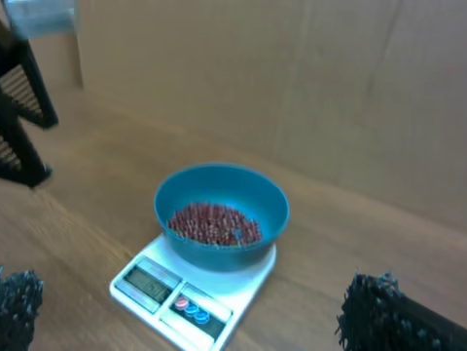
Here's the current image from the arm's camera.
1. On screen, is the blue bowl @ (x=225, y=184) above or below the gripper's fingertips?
above
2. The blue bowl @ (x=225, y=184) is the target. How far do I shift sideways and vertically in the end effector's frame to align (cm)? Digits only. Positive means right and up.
+4.1, -13.9
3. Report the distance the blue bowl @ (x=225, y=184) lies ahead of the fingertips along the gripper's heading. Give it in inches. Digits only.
13.8
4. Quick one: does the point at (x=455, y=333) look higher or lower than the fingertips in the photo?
lower
